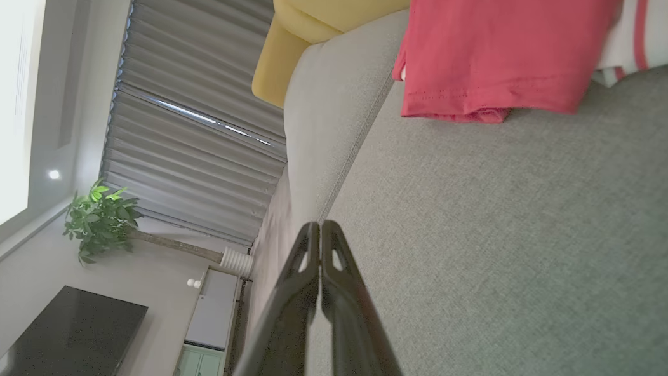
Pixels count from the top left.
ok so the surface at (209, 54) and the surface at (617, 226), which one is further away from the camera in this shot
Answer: the surface at (209, 54)
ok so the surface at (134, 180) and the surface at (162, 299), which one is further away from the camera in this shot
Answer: the surface at (134, 180)
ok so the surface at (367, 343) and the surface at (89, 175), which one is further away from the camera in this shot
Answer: the surface at (89, 175)
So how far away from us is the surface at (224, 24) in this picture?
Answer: 3.26 m
